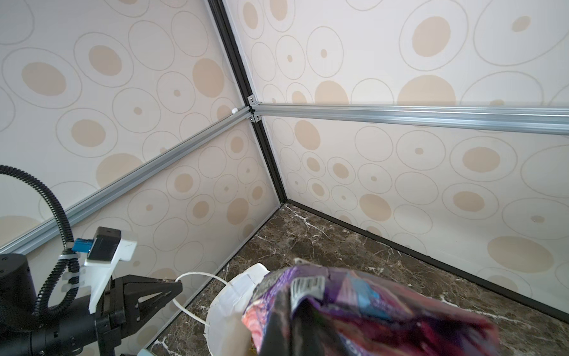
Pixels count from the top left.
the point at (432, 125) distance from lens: 0.425 m
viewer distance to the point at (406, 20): 0.381 m
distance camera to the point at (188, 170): 0.698 m
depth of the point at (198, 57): 0.647 m
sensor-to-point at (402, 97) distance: 0.455 m
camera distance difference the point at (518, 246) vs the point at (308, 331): 0.399 m
